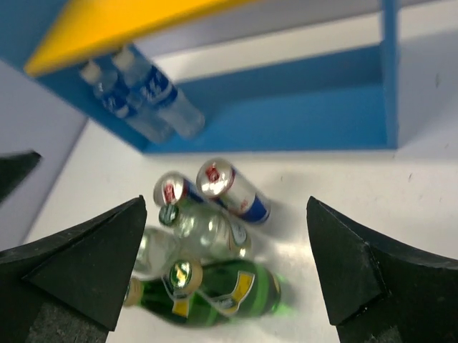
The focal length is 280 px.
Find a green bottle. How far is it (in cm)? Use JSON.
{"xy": [239, 287], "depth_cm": 28.7}
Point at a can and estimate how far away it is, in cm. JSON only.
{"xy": [220, 181], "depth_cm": 34.0}
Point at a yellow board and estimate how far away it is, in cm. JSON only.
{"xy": [91, 28], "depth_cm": 37.5}
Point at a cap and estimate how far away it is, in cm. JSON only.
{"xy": [91, 71], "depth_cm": 46.7}
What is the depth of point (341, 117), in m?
0.44
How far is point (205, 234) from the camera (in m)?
0.33
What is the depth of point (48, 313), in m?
0.07
